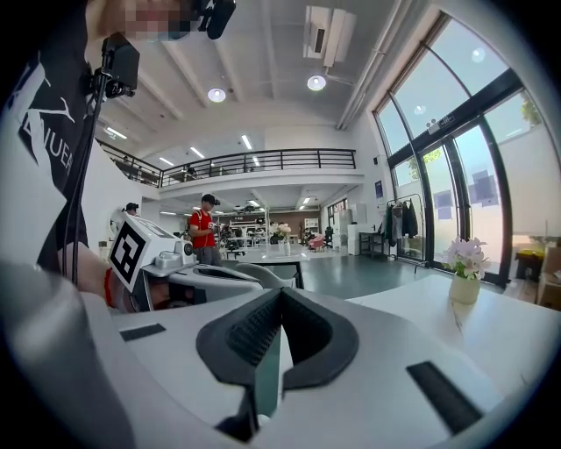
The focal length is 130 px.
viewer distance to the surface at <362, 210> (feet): 13
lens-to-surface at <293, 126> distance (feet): 15
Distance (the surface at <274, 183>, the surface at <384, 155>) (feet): 11
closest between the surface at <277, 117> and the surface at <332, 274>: surface at <332, 274>
